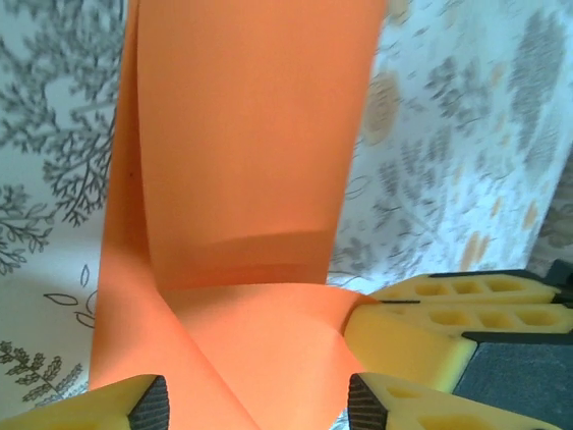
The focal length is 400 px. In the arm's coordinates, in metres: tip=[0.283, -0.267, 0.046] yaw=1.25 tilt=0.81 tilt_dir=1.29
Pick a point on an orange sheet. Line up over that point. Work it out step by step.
Orange sheet: pixel (243, 92)
Where the gripper would land: (177, 335)
Error right in the picture ≈ 0.028 m
Error up in the picture ≈ 0.064 m
Picture right, in the arm's axes = (cos(yaw), sin(yaw)) = (cos(1.25), sin(1.25)) = (0.315, 0.949)
Picture up, in the arm's axes = (-sin(yaw), cos(yaw)) = (-0.949, 0.315)
Move = error right · picture right + error up · picture up = 0.028 · (0.315, 0.949) + 0.064 · (-0.949, 0.315) = (-0.052, 0.047) m
Target = tip + move = (0.283, -0.267) + (-0.052, 0.047) = (0.231, -0.220) m
Length of the move = √((-0.052)² + 0.047²) = 0.070 m
Already lined up (within 0.02 m)? 0.070 ≥ 0.02, so no
